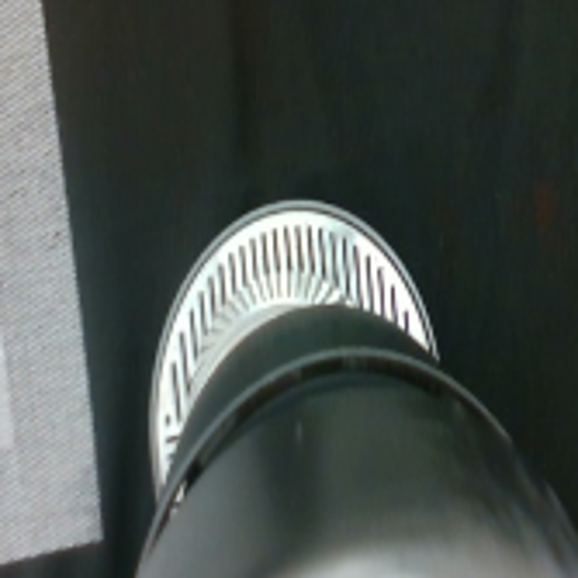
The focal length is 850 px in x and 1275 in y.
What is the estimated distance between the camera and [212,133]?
44.6 centimetres

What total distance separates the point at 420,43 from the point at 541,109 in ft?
0.227

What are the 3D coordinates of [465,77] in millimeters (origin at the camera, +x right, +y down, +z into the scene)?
(94, -75, 450)

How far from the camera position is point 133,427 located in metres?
0.454

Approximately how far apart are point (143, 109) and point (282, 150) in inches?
2.88

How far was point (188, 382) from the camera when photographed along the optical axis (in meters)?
0.430

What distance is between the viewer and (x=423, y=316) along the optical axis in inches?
17.11

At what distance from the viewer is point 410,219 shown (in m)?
0.453

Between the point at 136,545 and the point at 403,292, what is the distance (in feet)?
0.549

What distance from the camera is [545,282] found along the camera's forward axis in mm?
457

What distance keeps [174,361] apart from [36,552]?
0.106 m

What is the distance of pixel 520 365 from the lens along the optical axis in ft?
1.507

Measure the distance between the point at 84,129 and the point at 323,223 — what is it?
0.129 metres

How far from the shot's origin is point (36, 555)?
0.456 meters

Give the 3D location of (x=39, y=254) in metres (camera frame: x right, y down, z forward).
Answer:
(-0.130, -0.012, 0.449)

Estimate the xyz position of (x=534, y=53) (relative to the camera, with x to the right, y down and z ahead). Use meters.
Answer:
(0.130, -0.083, 0.450)

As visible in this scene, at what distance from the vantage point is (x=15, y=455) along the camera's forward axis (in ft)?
1.490

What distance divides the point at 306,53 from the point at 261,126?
35 mm
